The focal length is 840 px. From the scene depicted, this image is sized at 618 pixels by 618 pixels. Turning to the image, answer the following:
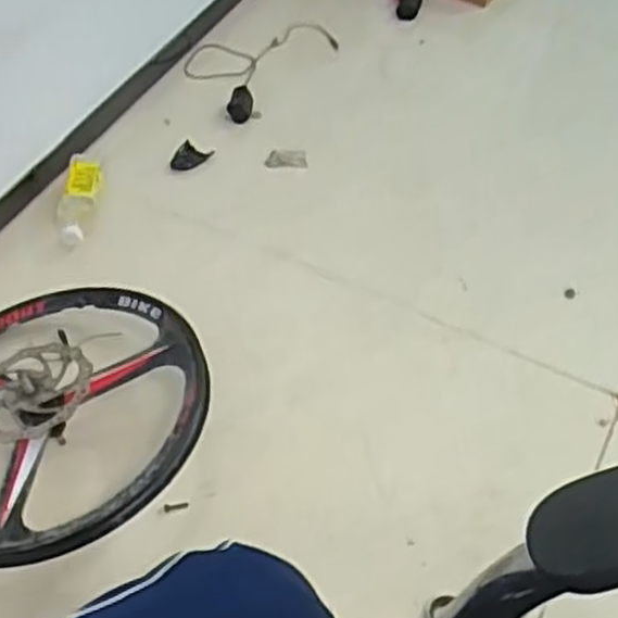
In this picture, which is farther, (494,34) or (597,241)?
(494,34)

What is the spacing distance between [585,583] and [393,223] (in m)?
1.017

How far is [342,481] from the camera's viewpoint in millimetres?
1063

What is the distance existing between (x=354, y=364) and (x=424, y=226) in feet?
1.037

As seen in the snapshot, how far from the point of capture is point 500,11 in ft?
5.775

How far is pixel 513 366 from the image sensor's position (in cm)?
107.9

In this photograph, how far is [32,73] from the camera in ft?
4.161

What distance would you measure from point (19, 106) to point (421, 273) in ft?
2.134

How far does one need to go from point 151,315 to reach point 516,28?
41.84 inches

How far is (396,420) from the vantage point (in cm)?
109.6

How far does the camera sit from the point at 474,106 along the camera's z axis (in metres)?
1.638

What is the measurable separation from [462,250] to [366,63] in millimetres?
510

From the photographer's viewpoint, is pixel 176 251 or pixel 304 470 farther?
pixel 176 251

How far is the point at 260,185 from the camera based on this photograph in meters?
1.392

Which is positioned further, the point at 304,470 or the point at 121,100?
the point at 121,100

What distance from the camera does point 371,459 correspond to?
3.522 feet

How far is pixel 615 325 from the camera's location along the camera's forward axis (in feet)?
4.086

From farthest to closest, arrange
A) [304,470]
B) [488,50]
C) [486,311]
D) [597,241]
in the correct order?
[488,50] → [597,241] → [486,311] → [304,470]

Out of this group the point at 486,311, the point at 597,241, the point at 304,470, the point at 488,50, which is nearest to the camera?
the point at 304,470

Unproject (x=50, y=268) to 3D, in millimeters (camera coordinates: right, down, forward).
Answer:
(-391, -61, 1259)

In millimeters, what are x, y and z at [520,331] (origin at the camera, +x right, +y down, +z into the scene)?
(299, 33, 1215)

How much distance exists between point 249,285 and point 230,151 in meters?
0.348

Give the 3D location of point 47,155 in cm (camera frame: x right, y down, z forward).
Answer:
(-43.3, -25.3, 138.3)
